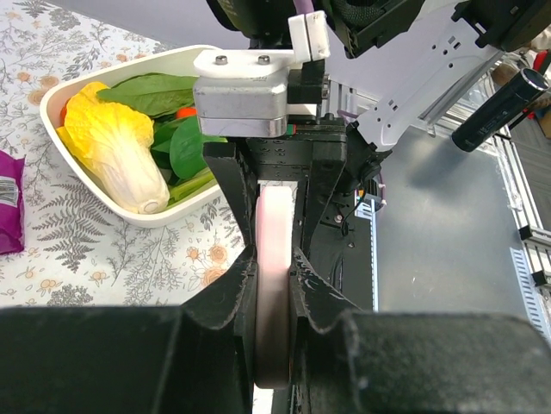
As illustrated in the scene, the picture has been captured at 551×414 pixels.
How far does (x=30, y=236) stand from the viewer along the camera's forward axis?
1.497 feet

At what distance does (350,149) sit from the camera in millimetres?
545

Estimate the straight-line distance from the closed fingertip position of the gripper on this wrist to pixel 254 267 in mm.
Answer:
36

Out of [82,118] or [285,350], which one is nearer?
[285,350]

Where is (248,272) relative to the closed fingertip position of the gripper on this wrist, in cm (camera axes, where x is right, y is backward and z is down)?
(-0.7, 4.2, 0.1)

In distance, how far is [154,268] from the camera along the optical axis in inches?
19.12

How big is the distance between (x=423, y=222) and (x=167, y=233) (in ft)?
1.644

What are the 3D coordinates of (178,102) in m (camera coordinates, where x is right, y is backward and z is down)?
(-0.177, -0.604, -0.195)

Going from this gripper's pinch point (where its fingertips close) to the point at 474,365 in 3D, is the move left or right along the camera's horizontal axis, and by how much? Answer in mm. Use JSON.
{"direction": "right", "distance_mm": 20}

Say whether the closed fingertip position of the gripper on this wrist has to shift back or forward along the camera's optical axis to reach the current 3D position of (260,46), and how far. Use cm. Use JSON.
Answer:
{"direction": "forward", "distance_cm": 6.4}

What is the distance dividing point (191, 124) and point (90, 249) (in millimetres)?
233

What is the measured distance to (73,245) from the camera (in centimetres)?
46.7

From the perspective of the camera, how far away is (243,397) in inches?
2.99

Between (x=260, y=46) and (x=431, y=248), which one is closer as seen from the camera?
(x=260, y=46)

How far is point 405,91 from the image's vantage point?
0.469 metres

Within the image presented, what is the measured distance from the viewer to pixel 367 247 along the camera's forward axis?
2.017 feet

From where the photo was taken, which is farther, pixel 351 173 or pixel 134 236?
pixel 351 173

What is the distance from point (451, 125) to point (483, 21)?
1.831ft

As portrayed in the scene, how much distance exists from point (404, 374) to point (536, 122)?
3.727 meters

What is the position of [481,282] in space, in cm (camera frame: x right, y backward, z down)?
(40.6, -65.9, 14.3)

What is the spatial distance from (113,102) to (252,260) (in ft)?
1.525

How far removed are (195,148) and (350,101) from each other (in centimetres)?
47.1

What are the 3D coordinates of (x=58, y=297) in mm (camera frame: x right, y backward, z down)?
(-283, -431, 113)

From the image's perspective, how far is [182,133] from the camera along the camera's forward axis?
1.631ft

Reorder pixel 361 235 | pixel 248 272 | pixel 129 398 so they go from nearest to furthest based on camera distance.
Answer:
pixel 129 398 < pixel 248 272 < pixel 361 235

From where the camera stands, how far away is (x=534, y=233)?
2.455 ft

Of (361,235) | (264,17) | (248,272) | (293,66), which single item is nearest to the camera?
(248,272)
